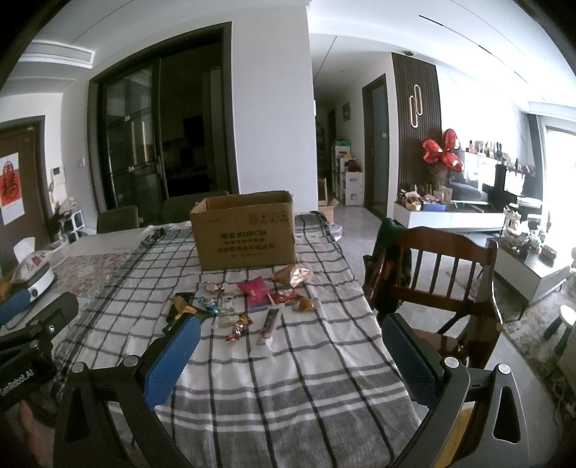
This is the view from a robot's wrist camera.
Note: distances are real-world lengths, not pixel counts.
Checking: how far is the spot at column 423, row 210 from the spot at column 240, row 132? Round it. Reply in plain English.
That's roughly 2.0 meters.
Checking: how far is the spot at column 440, row 133 from the spot at column 432, row 149? Round it. Reply in plain English.
That's roughly 0.4 meters.
Checking: how far is the spot at column 217, row 151 from the spot at column 171, row 261? Round it. Reply in plain English.
That's roughly 1.4 meters.
How far into the scene is the spot at column 440, row 133, counting from the camera? Round it. Reply in plain English.
Approximately 2.0 meters.
